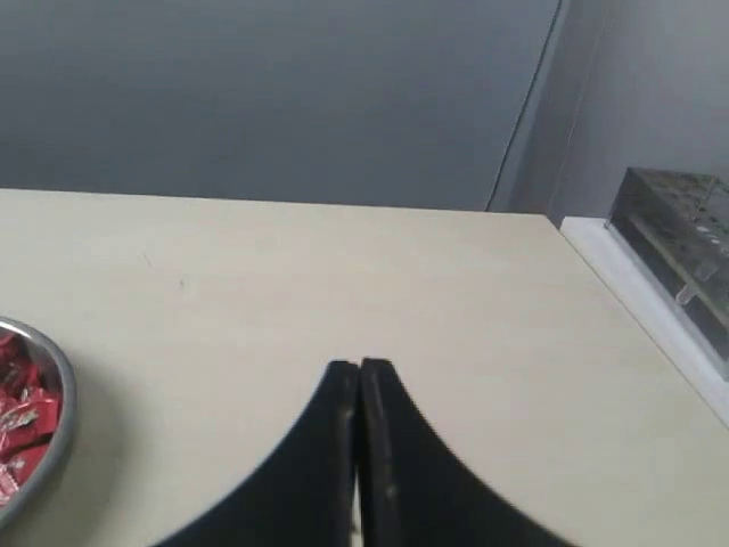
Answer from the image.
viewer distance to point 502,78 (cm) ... 94.4
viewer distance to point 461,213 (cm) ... 72.1
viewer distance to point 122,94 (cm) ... 86.3
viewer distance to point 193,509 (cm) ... 34.2
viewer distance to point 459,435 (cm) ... 41.4
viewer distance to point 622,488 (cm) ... 39.3
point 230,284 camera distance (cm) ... 53.8
